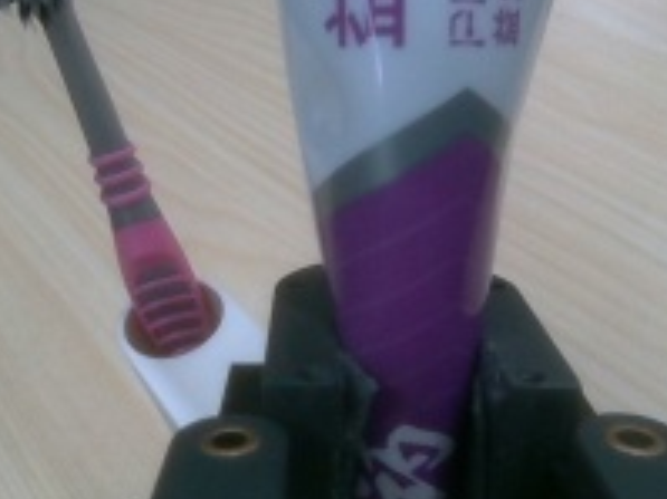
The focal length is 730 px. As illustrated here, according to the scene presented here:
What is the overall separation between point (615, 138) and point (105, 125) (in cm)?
25.0

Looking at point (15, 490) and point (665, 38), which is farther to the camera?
point (665, 38)

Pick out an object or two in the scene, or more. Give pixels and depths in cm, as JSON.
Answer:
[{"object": "tube", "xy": [400, 209], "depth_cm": 7.8}]

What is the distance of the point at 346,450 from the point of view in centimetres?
7.9

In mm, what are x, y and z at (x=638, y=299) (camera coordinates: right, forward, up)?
(105, 253, -18)

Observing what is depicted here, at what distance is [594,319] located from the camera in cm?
24.9

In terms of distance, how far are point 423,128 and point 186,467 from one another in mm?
41

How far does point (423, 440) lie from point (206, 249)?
0.22 meters

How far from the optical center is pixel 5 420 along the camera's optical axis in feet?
0.81

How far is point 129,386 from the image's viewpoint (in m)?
0.25

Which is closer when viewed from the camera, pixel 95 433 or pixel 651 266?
pixel 95 433

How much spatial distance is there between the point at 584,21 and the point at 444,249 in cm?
34.6

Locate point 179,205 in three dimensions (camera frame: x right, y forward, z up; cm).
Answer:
(-6.7, 31.5, 1.9)

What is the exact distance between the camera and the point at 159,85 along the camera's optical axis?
1.265 feet

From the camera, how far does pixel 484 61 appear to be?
2.95 inches

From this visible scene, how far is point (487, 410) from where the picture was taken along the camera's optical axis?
76mm

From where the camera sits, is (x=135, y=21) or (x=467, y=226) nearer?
(x=467, y=226)

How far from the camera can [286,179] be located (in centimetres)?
32.0
